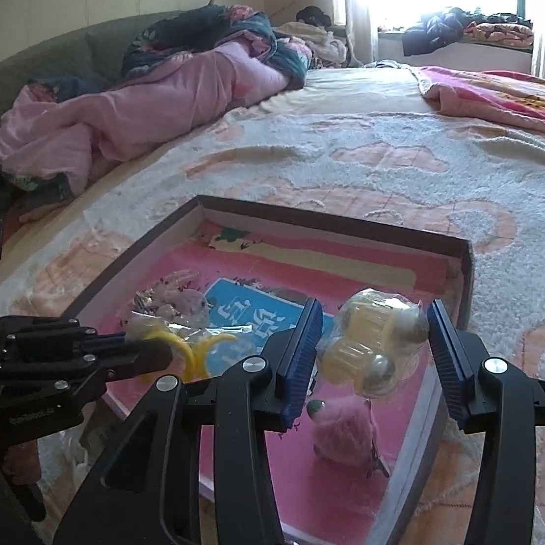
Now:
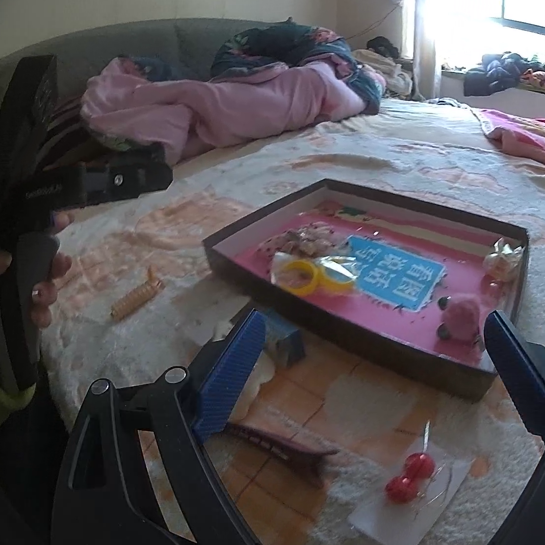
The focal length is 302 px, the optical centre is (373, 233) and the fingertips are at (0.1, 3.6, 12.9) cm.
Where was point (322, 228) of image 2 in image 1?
[173, 284]
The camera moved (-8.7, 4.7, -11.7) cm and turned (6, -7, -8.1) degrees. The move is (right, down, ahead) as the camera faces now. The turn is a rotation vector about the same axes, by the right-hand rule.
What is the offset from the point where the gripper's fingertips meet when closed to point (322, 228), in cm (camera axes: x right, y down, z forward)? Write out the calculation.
Match in image 1: (173, 284)
Lens distortion: too large to triangulate
Depth by eye: about 34.1 cm
Right of the camera: about -5.9 cm
Down from the camera: about -0.5 cm
Offset = (right, down, depth) - fingertips = (-5.9, -0.5, 34.1) - (0.1, 3.6, 12.9) = (-6.0, -4.1, 21.2) cm
Would the fingertips close on that exact spot? no
